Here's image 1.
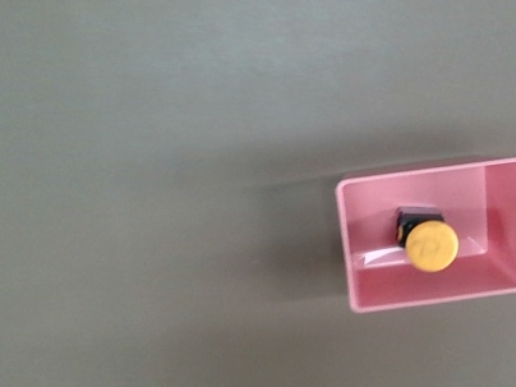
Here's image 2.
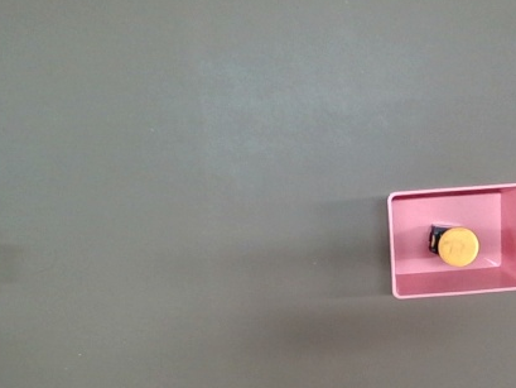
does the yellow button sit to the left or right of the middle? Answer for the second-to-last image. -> right
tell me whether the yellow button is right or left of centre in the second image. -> right
